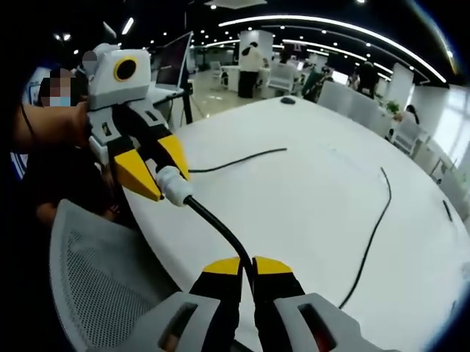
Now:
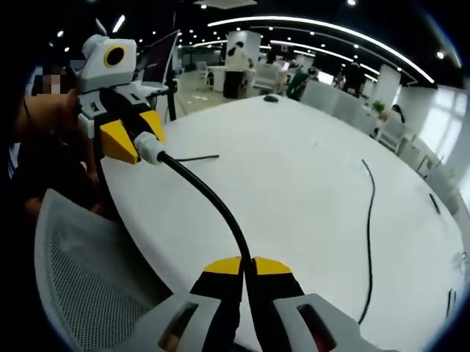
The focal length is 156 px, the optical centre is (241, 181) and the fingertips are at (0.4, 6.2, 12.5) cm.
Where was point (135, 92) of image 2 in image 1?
[151, 108]
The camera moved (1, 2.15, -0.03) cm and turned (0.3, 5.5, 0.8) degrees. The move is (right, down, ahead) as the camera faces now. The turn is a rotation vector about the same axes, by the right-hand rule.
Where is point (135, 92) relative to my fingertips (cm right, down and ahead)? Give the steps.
Match in image 1: (151, 108)
Lens distortion: too large to triangulate
Depth ≈ 13.8 cm
Right of the camera ≈ -13.5 cm
Down from the camera ≈ -11.3 cm
From the fingertips = (right, down, depth) − fingertips = (-13.5, -11.3, 13.8) − (0.4, 6.2, 12.5) = (-13.9, -17.5, 1.3) cm
Between the fingers? no
